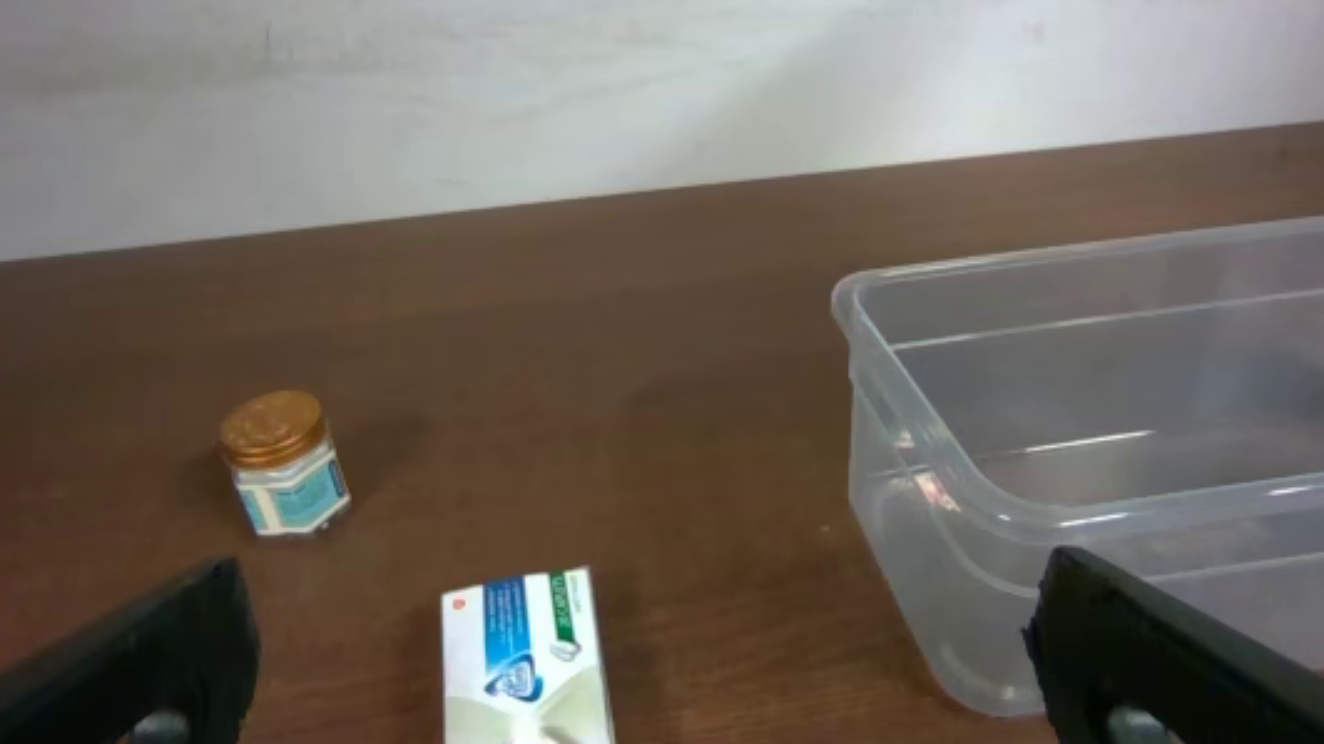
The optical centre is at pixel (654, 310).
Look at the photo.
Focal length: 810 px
camera frame is x right, y down, z forward. where is the jar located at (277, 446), in cm?
Answer:
-14.8, 5.4, 31.7
